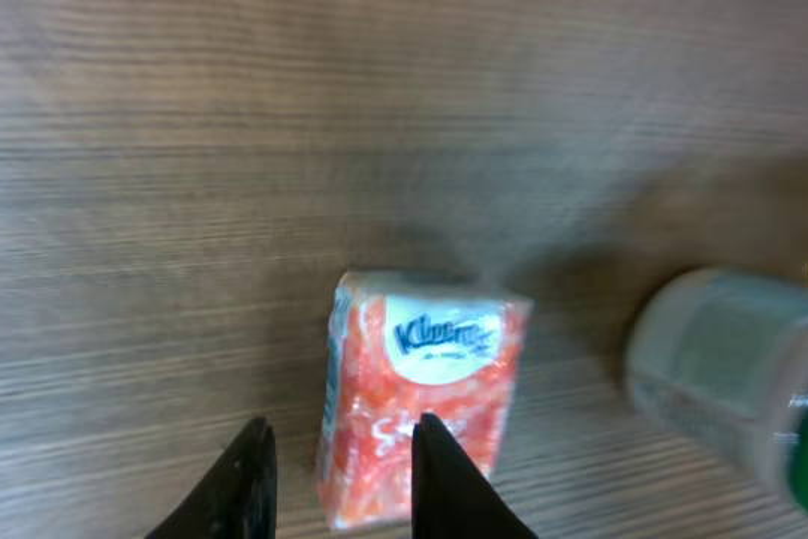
After a 180-degree roll of the camera about its lens axis, is the red packet near (425, 342) pictured to the left or right of the bottle near (727, 342)? Right
To bring the bottle near (727, 342) within the gripper's grasp, should the gripper travel toward the camera image's left side? No
